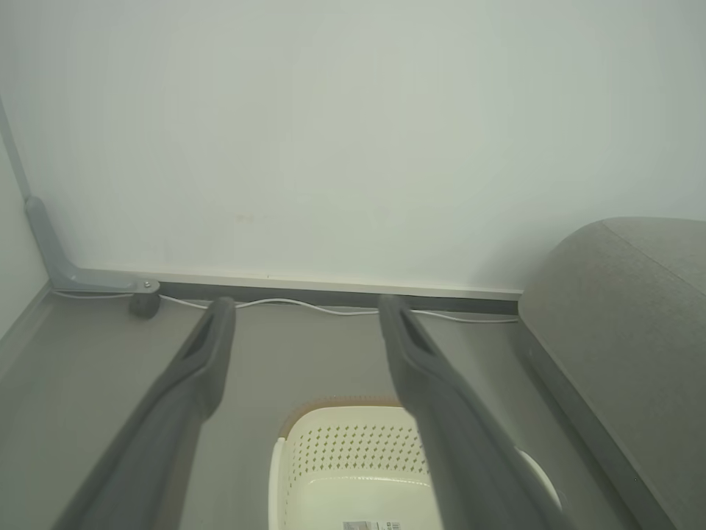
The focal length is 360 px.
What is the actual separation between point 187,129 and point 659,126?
0.882 m

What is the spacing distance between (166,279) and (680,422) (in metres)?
0.890

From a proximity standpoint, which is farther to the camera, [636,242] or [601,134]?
[601,134]

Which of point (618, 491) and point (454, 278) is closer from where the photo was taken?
point (618, 491)

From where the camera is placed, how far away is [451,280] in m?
0.899

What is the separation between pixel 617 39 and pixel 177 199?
816 millimetres

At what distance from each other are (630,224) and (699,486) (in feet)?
1.317

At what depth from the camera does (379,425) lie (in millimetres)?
503

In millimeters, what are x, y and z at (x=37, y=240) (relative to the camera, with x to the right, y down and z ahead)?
(-599, -49, 614)

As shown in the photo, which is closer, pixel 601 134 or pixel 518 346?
pixel 601 134

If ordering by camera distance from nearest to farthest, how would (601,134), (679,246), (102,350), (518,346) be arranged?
1. (679,246)
2. (102,350)
3. (601,134)
4. (518,346)

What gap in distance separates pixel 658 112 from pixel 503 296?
47.4cm

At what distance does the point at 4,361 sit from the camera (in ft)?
1.813

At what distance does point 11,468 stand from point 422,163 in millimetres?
842

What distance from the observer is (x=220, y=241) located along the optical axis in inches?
29.23

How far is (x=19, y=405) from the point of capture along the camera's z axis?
0.520 meters

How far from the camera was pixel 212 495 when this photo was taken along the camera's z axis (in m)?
0.480

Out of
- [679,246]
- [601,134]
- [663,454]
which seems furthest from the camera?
[601,134]

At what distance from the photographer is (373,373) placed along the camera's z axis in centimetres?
73.2

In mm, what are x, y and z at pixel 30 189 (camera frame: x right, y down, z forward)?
(-595, -143, 597)

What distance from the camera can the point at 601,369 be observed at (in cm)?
58.0

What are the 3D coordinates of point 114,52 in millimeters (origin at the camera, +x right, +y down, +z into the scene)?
(-364, -329, 516)

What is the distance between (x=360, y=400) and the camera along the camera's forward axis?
47.3cm
